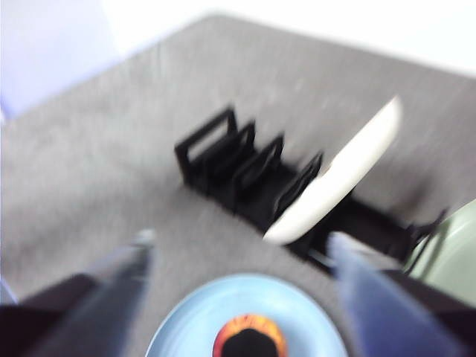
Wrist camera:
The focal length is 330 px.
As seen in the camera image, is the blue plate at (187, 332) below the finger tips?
Yes
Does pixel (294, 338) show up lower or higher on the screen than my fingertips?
Lower
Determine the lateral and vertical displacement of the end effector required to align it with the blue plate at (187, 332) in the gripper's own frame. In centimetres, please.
Left by 6.0 centimetres, down by 21.6 centimetres
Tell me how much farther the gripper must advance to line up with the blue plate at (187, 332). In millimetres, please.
163 millimetres
